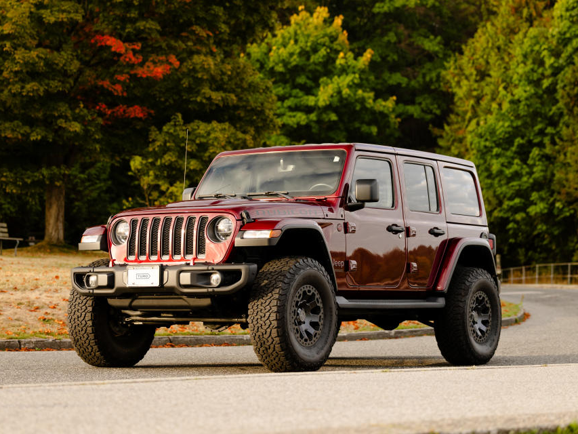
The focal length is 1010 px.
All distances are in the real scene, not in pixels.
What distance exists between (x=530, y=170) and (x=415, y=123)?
12.2 m

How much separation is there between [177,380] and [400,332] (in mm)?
9896

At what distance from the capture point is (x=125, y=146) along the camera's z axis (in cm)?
3077

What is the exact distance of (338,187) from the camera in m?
10.0

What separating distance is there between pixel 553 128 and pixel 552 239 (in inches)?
221

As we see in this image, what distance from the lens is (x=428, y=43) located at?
176ft

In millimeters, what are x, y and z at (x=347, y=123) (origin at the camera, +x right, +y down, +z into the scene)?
(2710, -4365, 46778)

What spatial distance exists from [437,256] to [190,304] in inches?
131

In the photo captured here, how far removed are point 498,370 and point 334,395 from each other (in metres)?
2.60

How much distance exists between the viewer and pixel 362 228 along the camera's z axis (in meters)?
10.0

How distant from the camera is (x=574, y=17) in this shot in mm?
41927

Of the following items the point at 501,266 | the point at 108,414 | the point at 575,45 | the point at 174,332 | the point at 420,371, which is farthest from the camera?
the point at 501,266

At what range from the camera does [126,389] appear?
6.67 meters

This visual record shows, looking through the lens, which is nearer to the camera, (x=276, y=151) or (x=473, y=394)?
(x=473, y=394)

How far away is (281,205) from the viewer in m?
9.23

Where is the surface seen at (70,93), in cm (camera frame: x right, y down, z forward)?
(-643, -361, 2946)

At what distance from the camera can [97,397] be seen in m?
6.27

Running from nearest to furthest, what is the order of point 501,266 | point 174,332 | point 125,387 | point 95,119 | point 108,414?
point 108,414 < point 125,387 < point 174,332 < point 95,119 < point 501,266

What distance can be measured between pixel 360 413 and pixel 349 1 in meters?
50.5

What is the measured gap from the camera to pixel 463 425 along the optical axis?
5286 millimetres

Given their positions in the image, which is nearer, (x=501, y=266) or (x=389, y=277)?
(x=389, y=277)

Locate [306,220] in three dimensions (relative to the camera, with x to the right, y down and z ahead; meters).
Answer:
(0.16, 0.03, 9.28)

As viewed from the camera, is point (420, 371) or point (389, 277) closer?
point (420, 371)
